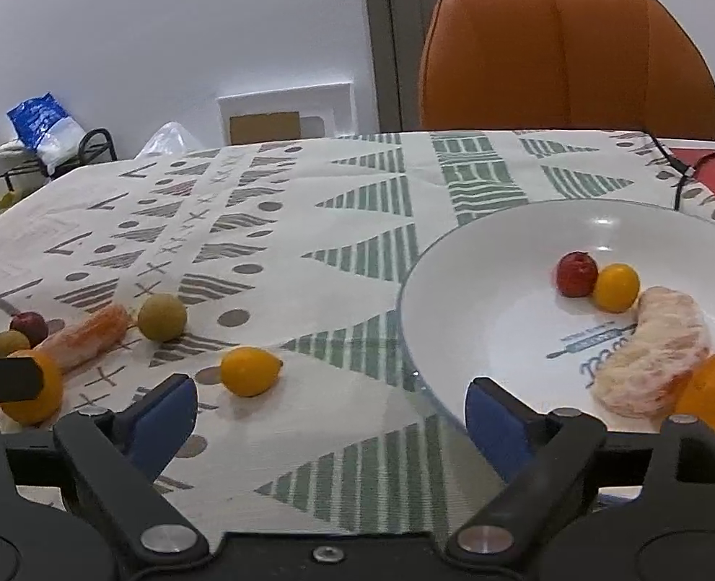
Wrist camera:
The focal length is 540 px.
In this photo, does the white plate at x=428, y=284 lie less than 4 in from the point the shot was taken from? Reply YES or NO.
NO
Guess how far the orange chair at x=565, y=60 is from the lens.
~72.1 cm
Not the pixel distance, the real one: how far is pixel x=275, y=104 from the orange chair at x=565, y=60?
~115.2 cm
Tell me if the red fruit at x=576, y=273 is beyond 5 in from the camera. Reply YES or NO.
YES
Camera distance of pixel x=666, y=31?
~65.1 cm
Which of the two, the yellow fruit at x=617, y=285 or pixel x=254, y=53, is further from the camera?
pixel x=254, y=53
